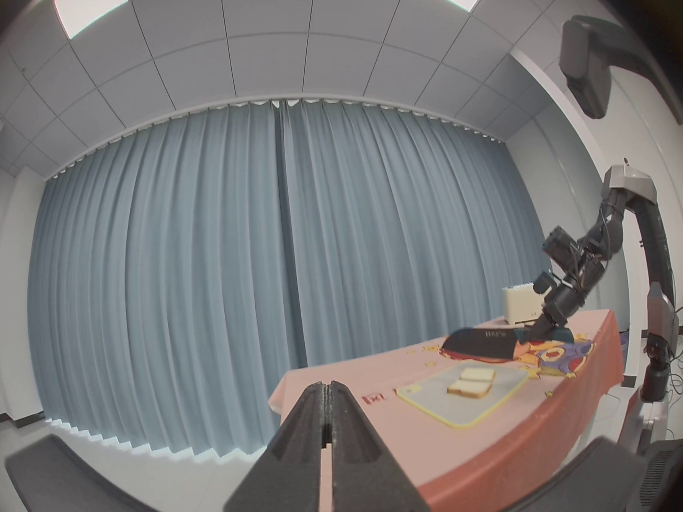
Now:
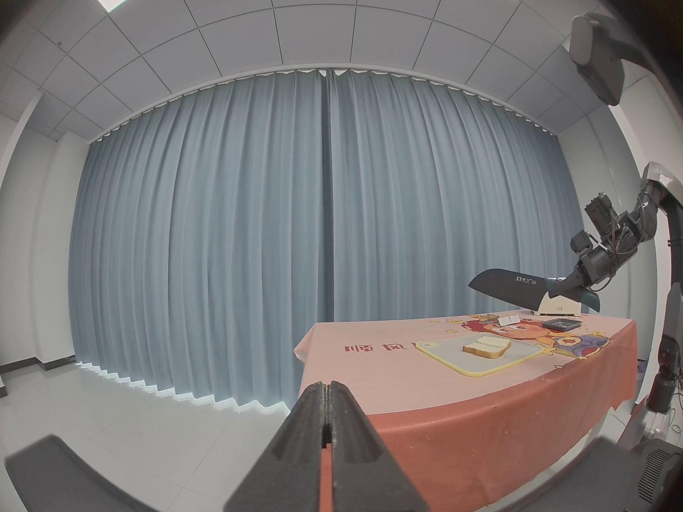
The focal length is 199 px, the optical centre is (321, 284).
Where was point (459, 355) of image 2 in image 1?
[444, 399]
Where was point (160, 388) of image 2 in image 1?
[134, 444]
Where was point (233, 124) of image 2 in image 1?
[187, 159]
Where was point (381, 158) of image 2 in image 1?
[337, 186]
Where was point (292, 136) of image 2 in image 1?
[247, 169]
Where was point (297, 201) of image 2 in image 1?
[256, 237]
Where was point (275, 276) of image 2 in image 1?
[240, 318]
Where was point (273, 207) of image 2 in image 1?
[231, 246]
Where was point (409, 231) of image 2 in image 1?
[372, 256]
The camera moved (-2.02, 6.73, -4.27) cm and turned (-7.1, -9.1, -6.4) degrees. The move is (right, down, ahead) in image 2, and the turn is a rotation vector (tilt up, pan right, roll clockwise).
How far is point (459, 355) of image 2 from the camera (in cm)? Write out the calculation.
Same point in image 1: (444, 399)
Lens distortion: too large to triangulate
Depth by eye ≈ 34.5 cm
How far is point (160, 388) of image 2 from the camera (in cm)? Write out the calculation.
Same point in image 1: (134, 444)
Lens distortion: too large to triangulate
Depth by eye ≈ 128.4 cm
